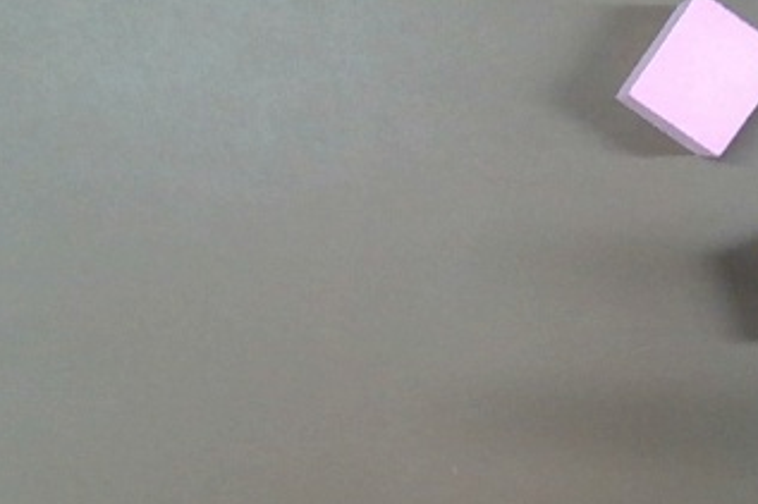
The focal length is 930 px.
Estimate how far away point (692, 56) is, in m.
0.478
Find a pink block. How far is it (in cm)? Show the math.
Pixel: (708, 70)
Opposite edges: (665, 130), (742, 21)
Size in the image = √((742 − 665)² + (130 − 21)²) = 133 px
Physical size ≈ 6.7 cm
Distance from the camera = focal length × physical size / size in the image = 930 × 6.7 / 133 = 46.8 cm
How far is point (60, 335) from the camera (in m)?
0.568
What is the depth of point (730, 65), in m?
0.479
